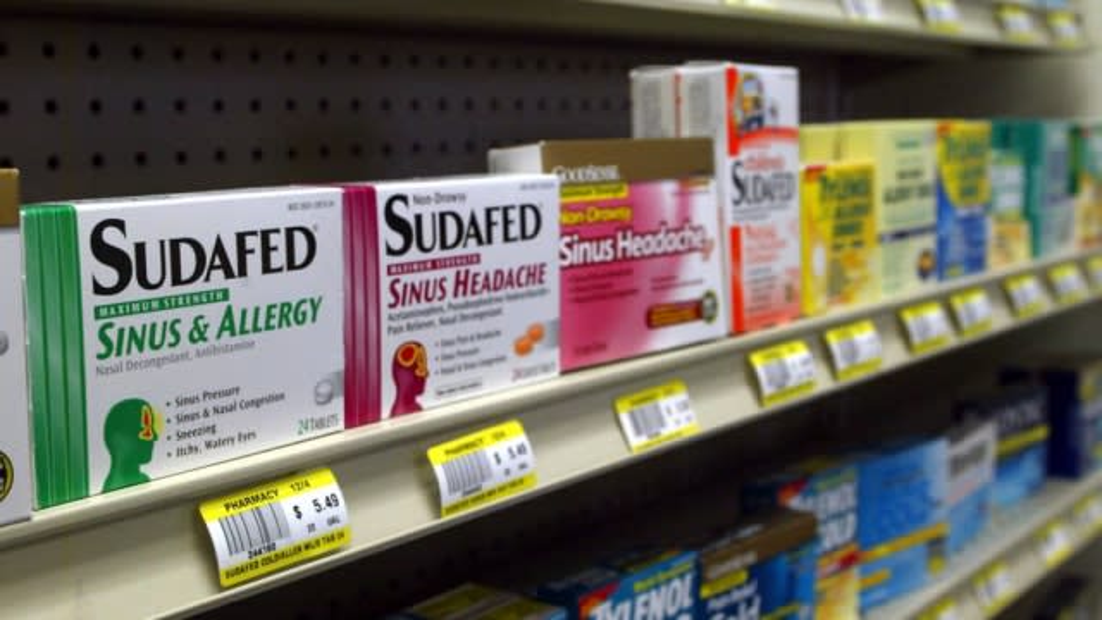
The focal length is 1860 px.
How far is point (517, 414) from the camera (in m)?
0.698
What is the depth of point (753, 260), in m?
0.842
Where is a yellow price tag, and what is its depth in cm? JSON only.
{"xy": [276, 526], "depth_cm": 59.6}
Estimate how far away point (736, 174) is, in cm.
82.4
